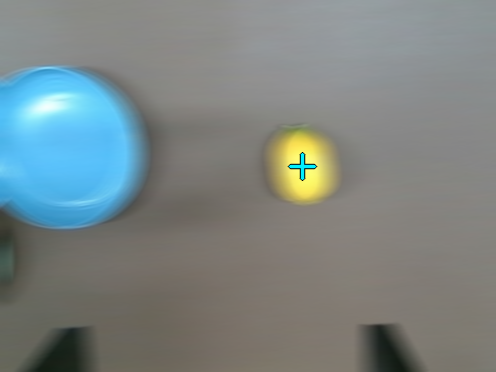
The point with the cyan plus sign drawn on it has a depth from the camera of 20.7 inches.
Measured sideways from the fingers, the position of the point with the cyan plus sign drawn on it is 2.4 inches right.
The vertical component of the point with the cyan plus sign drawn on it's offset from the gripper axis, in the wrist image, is 0.4 inches up.
